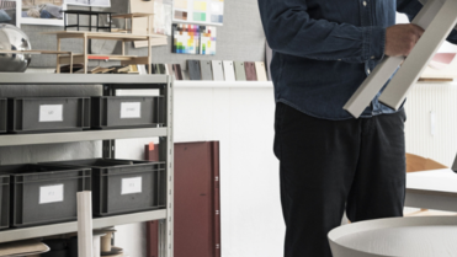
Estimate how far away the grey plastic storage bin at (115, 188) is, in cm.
251.4
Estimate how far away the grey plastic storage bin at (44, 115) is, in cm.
232.2
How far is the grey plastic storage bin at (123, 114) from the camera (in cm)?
253.1
